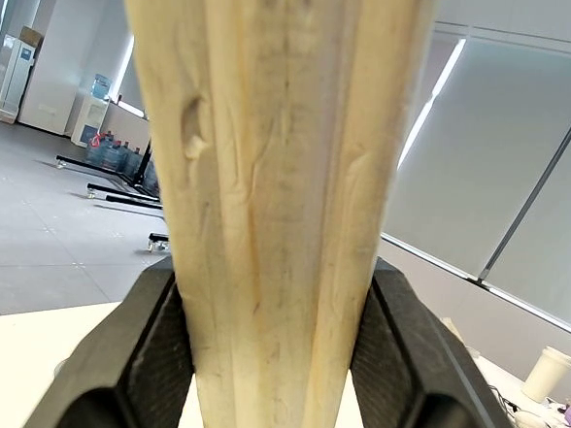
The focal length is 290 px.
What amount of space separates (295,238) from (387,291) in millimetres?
25

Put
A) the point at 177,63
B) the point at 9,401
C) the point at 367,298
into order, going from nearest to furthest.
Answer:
the point at 177,63, the point at 367,298, the point at 9,401

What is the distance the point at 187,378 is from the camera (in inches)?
2.96

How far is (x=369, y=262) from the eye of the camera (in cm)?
6.5

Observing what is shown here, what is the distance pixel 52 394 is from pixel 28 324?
473mm

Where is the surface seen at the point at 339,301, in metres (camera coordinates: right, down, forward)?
(0.012, 0.020, 0.067)

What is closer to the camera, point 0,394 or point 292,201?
point 292,201

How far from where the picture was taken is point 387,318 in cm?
6.1

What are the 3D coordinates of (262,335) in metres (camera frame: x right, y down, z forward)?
(-0.006, 0.029, 0.069)

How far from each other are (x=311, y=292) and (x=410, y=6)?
54mm

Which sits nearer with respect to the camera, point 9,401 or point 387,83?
point 387,83

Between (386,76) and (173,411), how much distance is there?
0.083m

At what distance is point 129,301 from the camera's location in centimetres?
6.2

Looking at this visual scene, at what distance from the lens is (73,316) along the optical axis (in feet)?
1.420

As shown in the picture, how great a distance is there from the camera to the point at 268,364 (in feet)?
0.240

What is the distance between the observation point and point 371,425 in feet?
0.215

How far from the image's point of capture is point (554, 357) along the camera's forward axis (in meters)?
0.934

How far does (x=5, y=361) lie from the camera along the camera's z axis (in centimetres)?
32.0

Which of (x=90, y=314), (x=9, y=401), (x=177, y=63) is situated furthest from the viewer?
(x=90, y=314)

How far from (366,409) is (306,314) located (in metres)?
0.028

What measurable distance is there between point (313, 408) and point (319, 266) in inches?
1.85

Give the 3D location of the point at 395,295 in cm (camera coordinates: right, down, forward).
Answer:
(2.5, 1.8, 6.6)

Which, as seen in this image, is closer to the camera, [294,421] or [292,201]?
[292,201]
